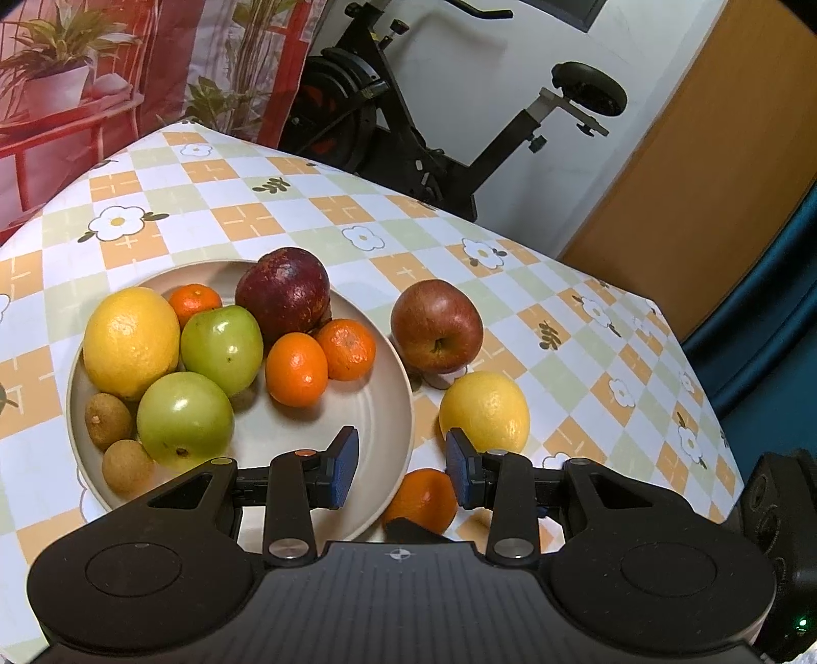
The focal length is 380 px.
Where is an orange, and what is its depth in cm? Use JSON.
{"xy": [296, 372], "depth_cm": 19.4}
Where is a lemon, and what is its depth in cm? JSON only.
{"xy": [131, 333], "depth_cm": 14.7}
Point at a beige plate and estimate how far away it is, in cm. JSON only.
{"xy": [378, 404], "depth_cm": 23.1}
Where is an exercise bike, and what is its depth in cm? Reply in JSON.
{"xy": [347, 84], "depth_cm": 92.7}
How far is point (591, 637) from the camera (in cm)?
3.7
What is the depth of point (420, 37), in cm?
101.2
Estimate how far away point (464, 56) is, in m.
1.00
